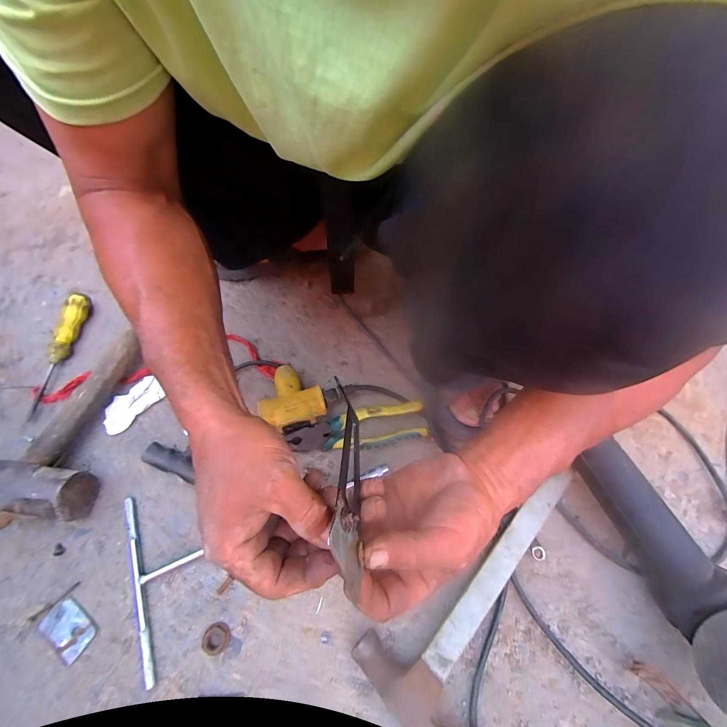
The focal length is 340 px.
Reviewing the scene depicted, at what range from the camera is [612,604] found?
364 mm

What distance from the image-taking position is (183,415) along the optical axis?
0.231 meters

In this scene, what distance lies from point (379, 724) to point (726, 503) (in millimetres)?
478

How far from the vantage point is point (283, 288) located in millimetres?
580

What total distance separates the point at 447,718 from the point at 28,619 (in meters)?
0.425

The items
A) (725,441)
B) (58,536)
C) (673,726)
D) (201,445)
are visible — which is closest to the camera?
(201,445)

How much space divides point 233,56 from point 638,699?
0.619m

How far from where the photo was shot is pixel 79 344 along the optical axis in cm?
50.1

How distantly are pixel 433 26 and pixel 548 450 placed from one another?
0.900ft

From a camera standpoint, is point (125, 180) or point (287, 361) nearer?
point (125, 180)

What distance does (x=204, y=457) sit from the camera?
8.62 inches

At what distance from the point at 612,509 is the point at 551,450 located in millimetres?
169

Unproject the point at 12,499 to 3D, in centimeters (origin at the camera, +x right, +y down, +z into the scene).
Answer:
(-35.9, 14.0, 34.5)

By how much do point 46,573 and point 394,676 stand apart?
37.6cm

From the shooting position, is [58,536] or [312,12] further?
[58,536]

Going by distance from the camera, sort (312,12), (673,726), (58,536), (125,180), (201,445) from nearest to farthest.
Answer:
(312,12), (201,445), (125,180), (673,726), (58,536)

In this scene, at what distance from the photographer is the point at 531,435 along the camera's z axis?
278mm

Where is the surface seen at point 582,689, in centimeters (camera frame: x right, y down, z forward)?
(21.2, 31.5, 32.6)

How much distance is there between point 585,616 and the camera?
360 millimetres

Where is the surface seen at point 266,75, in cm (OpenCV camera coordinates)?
(-5.6, -16.8, 19.6)

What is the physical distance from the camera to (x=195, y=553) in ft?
1.208

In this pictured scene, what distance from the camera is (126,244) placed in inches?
10.58

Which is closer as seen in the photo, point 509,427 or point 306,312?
point 509,427
